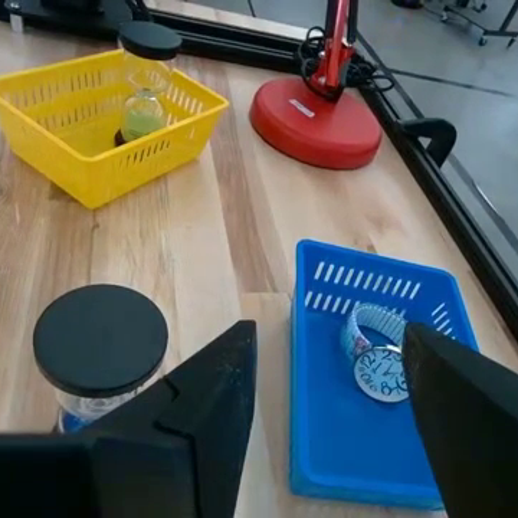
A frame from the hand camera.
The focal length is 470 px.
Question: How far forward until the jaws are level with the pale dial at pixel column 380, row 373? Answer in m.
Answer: Around 0.151 metres to go.

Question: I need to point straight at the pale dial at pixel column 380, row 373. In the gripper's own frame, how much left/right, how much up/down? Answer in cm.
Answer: Shift 4.7 centimetres right and 11.0 centimetres down.

